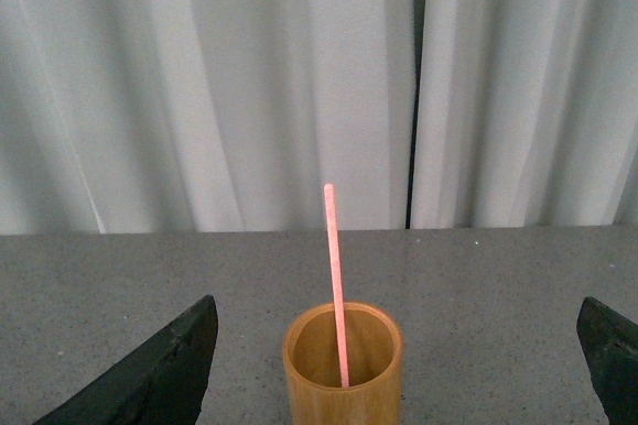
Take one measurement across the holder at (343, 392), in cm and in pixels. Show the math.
Actual size ~ 7.1 cm
Opposite edges: (288, 385), (400, 385)
Size in the image = 400 - 288 = 112 px
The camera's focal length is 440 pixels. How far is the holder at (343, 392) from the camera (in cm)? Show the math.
Distance from the camera = focal length * actual size / size in the image = 440 * 7.1 / 112 = 27.9 cm
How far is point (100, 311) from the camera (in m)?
0.510
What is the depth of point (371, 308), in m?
0.318
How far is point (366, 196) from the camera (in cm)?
62.6
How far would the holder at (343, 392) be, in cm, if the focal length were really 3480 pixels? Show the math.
Distance from the camera = focal length * actual size / size in the image = 3480 * 7.1 / 112 = 220.6 cm
